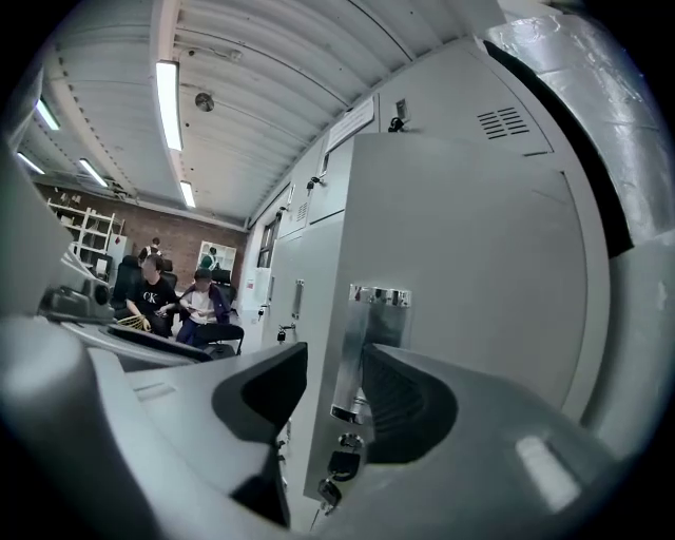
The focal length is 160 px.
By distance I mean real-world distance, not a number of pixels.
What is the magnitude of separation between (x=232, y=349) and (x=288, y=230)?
1.565 m

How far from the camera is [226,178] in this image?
241.0 centimetres

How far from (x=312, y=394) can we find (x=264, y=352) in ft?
1.150

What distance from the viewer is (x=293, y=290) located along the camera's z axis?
18.03 inches

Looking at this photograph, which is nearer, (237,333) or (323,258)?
(323,258)

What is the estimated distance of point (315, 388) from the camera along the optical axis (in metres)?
0.313

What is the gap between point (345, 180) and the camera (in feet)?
1.249

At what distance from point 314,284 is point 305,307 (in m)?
0.070

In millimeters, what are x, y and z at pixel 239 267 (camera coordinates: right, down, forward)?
(-2623, -6, 4048)

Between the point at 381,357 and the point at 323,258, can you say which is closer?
the point at 381,357

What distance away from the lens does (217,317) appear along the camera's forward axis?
152.5 centimetres

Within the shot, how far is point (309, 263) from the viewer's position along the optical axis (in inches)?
17.22

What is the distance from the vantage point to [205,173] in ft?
7.175

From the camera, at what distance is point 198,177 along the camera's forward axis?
2.282 m

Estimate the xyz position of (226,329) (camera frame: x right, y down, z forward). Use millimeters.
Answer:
(-912, 524, 1143)

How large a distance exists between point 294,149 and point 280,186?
0.722 metres

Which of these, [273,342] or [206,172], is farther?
[206,172]

